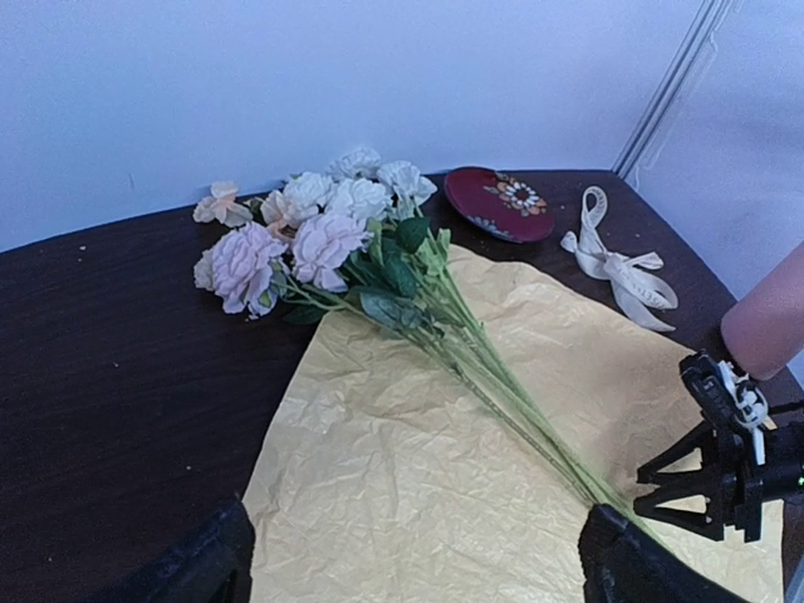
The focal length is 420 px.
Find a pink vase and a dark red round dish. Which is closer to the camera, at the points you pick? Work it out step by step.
Pink vase: pixel (763, 327), depth ≈ 43.6 cm
Dark red round dish: pixel (493, 200), depth ≈ 54.8 cm
Compare the depths: 43.6 < 54.8
Closer: pink vase
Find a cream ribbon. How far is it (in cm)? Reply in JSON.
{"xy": [641, 292], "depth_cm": 47.5}
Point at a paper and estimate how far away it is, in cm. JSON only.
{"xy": [392, 493], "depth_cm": 28.2}
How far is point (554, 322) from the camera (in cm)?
42.9
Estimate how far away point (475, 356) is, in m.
0.374
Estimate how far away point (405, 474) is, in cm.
29.4
